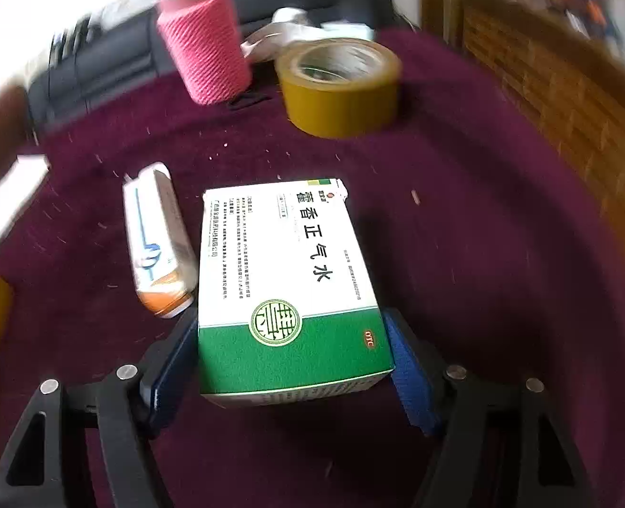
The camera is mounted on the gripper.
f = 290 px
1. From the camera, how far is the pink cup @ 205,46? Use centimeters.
22.4 centimetres.
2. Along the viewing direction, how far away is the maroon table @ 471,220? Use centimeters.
17.2 centimetres.
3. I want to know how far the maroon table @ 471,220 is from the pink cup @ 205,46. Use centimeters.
28.3 centimetres.
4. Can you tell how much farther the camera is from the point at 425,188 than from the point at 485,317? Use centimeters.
5.0 centimetres.
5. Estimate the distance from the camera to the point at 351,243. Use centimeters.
12.5 centimetres.
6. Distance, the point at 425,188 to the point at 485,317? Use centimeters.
9.5 centimetres.
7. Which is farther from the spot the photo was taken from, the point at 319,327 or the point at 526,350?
The point at 526,350.
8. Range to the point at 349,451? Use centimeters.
11.5 centimetres.
